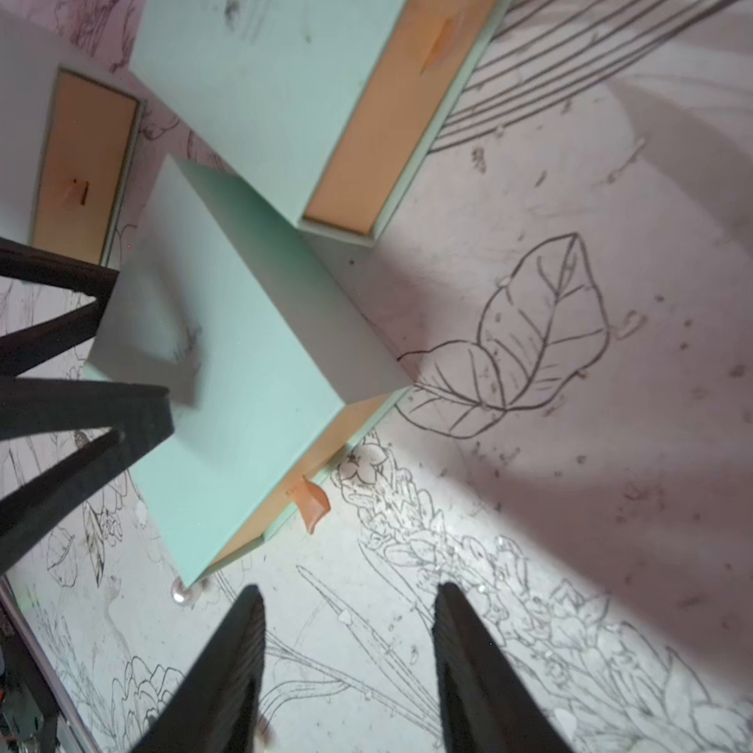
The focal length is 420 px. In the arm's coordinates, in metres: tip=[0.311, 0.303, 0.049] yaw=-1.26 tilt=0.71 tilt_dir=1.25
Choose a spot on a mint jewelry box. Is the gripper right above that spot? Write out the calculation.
Mint jewelry box: pixel (318, 90)
Spot straight below the gripper: (426, 540)
Offset right in the picture ≈ -0.009 m
Offset up in the picture ≈ 0.108 m
Picture right, in the arm's axes = (cos(yaw), sin(yaw)) = (cos(-1.26), sin(-1.26)) = (0.306, -0.952)
Picture up, in the arm's axes = (-sin(yaw), cos(yaw)) = (0.952, 0.306)
Move = offset right * picture right + offset up * picture up = -0.009 * (0.306, -0.952) + 0.108 * (0.952, 0.306) = (0.100, 0.042) m
Target = tip + move = (0.311, 0.303) + (0.100, 0.042) = (0.411, 0.345) m
Length of the move = sqrt(0.100^2 + 0.042^2) = 0.108 m
Lined up (within 0.02 m)? 0.108 >= 0.02, so no
